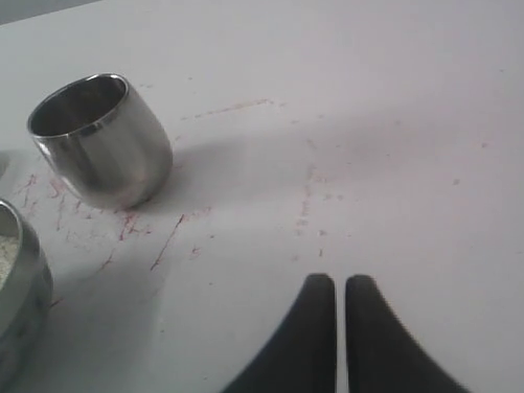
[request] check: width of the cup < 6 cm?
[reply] No
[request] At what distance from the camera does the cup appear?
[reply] Approximately 33.1 cm
